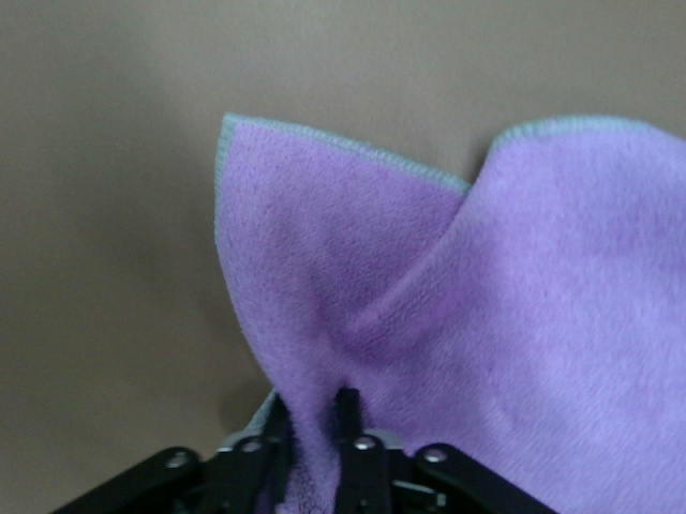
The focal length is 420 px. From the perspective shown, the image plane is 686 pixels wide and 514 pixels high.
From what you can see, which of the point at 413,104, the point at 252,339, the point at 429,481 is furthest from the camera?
the point at 413,104

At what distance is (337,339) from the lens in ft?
0.489

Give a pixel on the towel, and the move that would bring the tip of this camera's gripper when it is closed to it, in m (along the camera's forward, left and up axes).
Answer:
(429,301), offset (-0.016, -0.041, 0.045)

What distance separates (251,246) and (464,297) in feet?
0.253

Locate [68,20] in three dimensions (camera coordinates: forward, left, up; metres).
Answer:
(0.178, 0.120, 0.103)

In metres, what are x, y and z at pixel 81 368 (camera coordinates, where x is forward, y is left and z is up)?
(0.179, 0.115, -0.048)

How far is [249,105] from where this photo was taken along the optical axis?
170 mm

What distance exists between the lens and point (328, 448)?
0.447 ft

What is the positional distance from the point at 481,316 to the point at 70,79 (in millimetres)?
198

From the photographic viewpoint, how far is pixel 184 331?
0.572 feet

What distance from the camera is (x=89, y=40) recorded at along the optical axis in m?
0.177

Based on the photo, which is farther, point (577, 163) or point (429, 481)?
point (577, 163)

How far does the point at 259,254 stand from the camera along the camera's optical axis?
13.5cm

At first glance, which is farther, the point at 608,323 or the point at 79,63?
the point at 79,63

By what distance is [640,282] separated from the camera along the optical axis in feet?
0.486

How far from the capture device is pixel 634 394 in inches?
5.88

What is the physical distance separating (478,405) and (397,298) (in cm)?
5.1

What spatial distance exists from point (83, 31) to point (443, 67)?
15.5 centimetres
